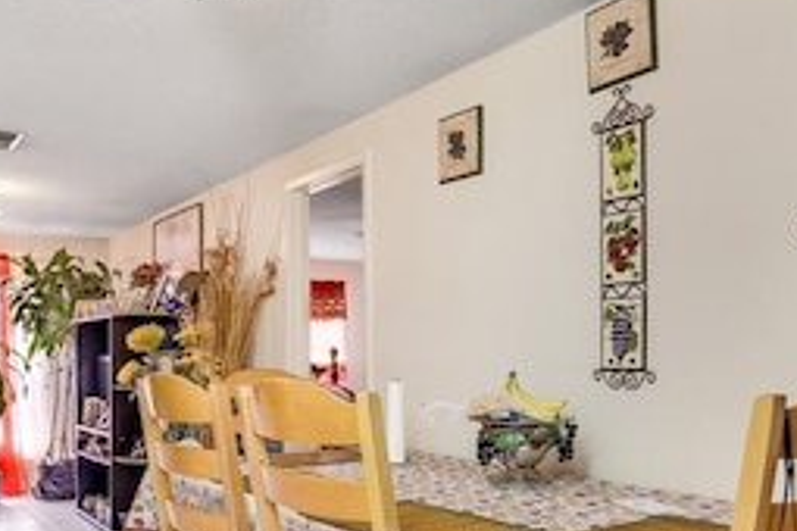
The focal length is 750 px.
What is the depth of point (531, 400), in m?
2.243
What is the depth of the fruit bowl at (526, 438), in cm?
216.8
